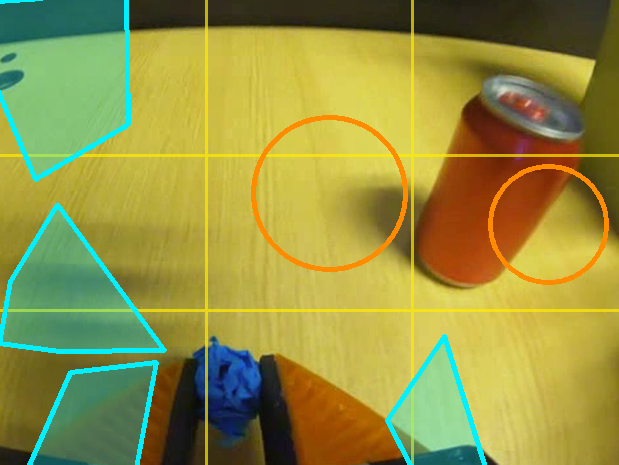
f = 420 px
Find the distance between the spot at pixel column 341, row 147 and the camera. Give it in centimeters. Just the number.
30.8
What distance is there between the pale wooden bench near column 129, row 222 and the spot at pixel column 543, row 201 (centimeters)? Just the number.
22.5
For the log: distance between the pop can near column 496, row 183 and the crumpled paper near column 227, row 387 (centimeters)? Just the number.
14.2
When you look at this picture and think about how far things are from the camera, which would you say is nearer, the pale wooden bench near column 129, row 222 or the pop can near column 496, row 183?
pop can
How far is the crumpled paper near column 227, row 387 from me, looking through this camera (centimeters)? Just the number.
13.0
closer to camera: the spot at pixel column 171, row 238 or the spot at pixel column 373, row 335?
spot at pixel column 373, row 335
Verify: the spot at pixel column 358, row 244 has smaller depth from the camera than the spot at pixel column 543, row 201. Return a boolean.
False
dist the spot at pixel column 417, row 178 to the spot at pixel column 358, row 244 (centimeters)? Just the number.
8.4
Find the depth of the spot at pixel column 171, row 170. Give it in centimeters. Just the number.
27.1
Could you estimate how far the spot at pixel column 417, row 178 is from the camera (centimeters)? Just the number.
29.0
